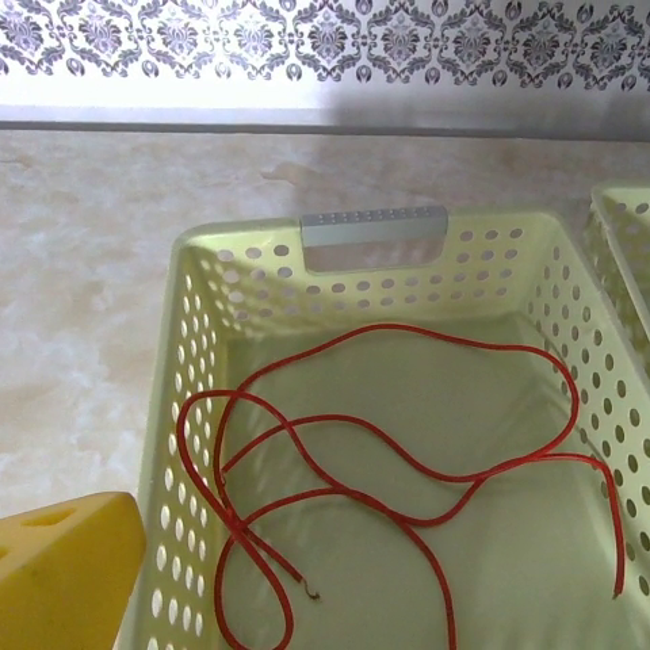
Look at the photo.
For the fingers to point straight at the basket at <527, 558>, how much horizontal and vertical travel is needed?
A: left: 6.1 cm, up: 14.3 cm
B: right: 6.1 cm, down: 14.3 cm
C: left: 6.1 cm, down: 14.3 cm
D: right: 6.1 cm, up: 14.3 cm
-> B
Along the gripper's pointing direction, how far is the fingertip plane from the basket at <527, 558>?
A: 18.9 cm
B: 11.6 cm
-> B
